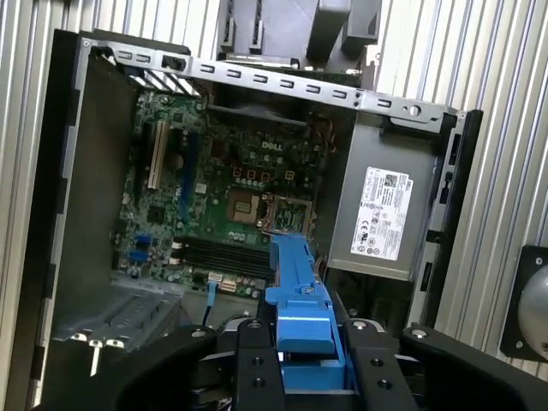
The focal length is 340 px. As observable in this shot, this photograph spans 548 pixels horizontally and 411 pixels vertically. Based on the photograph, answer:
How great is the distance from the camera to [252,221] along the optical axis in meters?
0.440

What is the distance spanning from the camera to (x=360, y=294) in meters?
0.461

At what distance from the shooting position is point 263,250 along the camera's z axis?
446mm

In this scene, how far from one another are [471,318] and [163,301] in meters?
0.423

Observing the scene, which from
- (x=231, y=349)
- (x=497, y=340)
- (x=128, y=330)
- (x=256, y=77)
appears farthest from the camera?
(x=497, y=340)

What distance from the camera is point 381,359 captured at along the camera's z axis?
94mm

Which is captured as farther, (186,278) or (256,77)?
(186,278)

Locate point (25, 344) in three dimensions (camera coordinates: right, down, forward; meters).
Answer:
(-0.220, 0.119, 0.295)

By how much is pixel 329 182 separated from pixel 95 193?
0.836ft

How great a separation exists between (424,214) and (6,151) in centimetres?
52.6

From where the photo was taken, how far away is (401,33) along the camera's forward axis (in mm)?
434

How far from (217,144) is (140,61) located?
0.168 meters

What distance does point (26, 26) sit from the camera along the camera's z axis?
438 millimetres

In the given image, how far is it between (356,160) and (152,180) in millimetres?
261

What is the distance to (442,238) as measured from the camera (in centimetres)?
29.0

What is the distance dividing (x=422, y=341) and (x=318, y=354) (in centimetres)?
3.4

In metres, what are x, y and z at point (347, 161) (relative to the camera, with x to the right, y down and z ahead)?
(0.064, -0.042, 0.297)

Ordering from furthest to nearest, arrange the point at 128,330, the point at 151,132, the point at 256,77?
the point at 151,132
the point at 128,330
the point at 256,77

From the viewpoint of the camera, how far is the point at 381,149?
0.295 meters

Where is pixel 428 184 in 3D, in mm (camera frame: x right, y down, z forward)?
(136, -22, 297)

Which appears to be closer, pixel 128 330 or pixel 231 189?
pixel 128 330

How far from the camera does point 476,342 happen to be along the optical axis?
0.473m

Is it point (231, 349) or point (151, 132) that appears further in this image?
point (151, 132)
